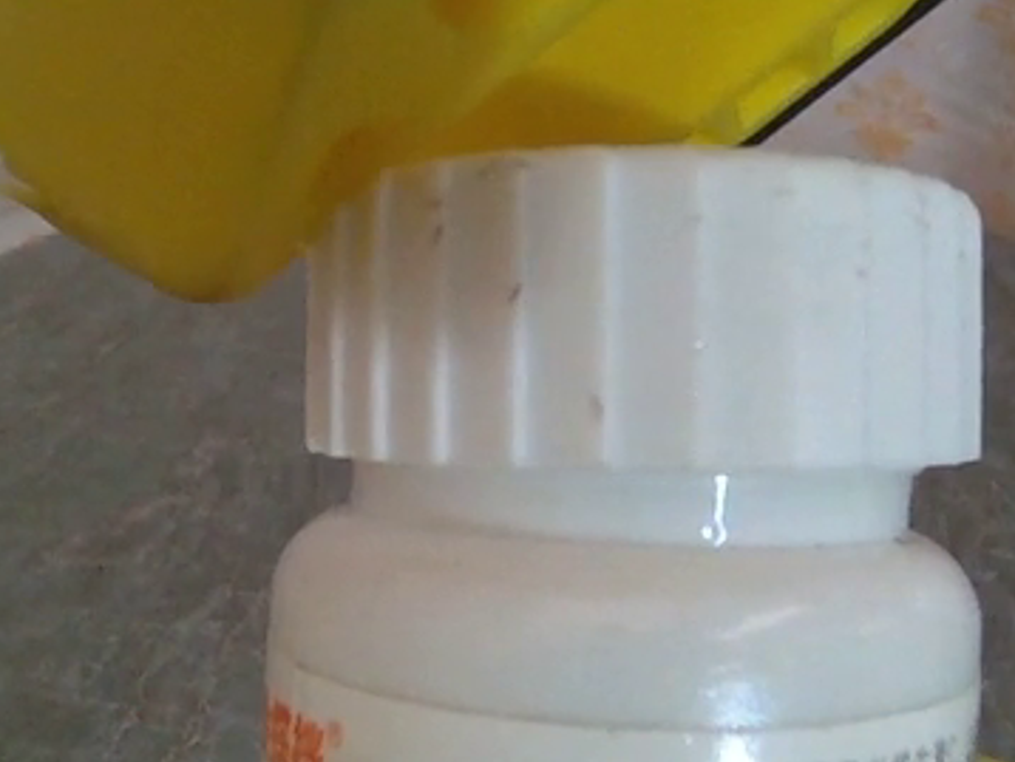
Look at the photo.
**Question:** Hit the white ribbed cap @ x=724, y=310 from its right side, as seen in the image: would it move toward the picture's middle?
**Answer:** yes

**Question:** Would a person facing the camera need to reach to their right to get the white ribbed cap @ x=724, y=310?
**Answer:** no

